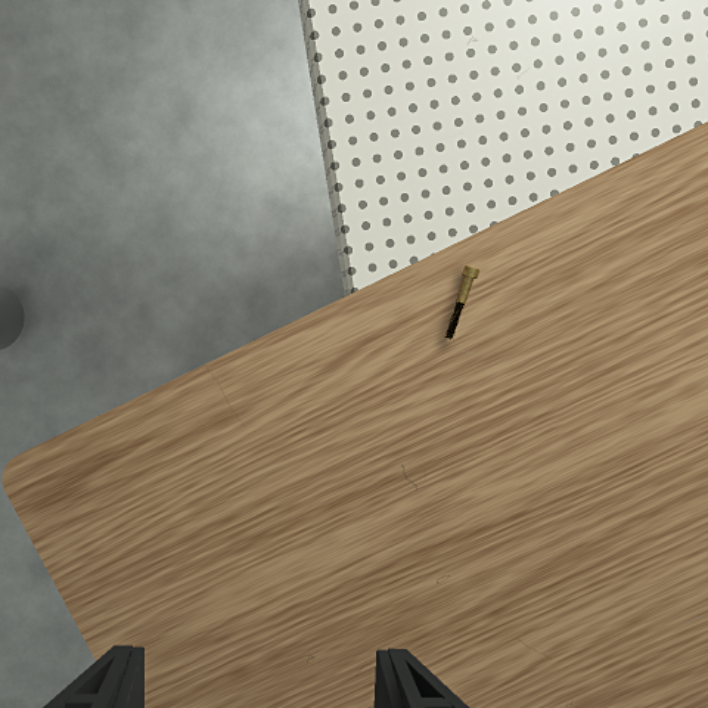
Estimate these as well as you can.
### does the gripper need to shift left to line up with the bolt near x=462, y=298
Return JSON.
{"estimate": false}

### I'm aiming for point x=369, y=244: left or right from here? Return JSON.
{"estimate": "right"}

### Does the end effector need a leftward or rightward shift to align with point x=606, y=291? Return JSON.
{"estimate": "right"}

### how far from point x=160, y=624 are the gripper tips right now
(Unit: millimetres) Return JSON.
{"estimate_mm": 203}

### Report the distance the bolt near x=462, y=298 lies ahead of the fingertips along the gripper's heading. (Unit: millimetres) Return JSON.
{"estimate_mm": 177}

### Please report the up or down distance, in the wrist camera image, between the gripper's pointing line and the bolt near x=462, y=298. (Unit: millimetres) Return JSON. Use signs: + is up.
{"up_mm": 50}

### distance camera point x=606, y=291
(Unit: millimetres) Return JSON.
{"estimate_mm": 298}

